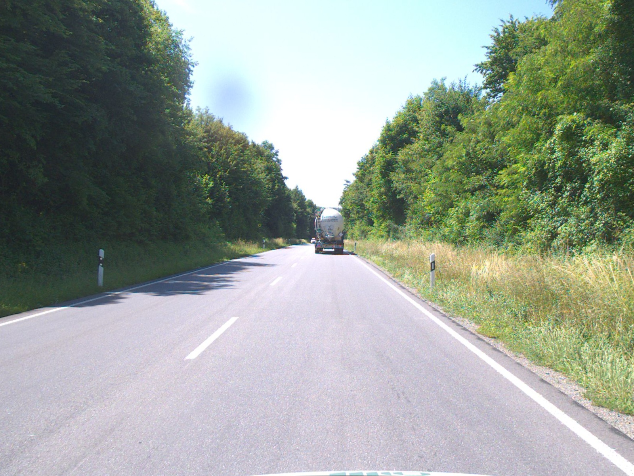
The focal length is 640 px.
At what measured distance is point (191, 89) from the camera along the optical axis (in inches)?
1466

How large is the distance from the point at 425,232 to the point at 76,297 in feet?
122

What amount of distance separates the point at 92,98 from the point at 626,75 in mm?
21658

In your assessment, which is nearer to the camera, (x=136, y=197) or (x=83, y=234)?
(x=83, y=234)

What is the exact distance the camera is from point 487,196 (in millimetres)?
28228

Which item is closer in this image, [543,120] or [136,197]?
[543,120]

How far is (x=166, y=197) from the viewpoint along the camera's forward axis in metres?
43.2

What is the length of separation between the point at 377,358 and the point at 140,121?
2647 cm

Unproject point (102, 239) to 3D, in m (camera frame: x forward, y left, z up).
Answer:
(31.32, 10.34, -0.08)

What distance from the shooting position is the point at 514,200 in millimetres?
23737

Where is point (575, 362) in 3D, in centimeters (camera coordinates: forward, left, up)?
(755, -311, -142)

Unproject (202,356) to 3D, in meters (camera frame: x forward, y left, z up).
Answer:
(8.17, 1.45, -1.42)

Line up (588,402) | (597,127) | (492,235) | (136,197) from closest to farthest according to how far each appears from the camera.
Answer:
(588,402) < (597,127) < (492,235) < (136,197)

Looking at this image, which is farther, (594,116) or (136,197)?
(136,197)

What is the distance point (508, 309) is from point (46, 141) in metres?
21.3

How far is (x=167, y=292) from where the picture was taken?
17623 millimetres

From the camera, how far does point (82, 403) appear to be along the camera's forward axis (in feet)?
19.7

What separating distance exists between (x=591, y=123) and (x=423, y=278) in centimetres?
737

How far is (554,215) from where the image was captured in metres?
20.7

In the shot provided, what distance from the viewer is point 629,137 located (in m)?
17.3

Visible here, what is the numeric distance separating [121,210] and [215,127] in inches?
1577

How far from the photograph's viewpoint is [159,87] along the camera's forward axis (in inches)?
1210

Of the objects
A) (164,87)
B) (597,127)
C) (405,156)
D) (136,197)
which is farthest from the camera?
(405,156)
